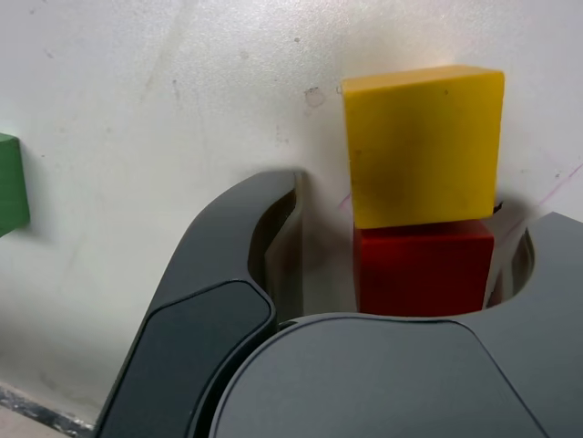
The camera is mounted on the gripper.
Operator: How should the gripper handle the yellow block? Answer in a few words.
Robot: Grip opposite sides gently.
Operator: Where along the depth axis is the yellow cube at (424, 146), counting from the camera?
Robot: 9.3 centimeters
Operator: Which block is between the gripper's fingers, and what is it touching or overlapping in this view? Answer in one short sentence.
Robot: The red block is between the gripper's fingers, right next to the yellow block.
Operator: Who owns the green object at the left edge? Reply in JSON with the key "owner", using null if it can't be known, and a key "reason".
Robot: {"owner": null, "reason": "The photo can't show who owns it."}
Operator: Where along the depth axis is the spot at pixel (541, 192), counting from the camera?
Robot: 12.3 centimeters
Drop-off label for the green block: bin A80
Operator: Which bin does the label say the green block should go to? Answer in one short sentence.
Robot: The label says the green block should go to bin A80.
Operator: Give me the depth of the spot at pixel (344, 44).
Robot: 11.4 centimeters
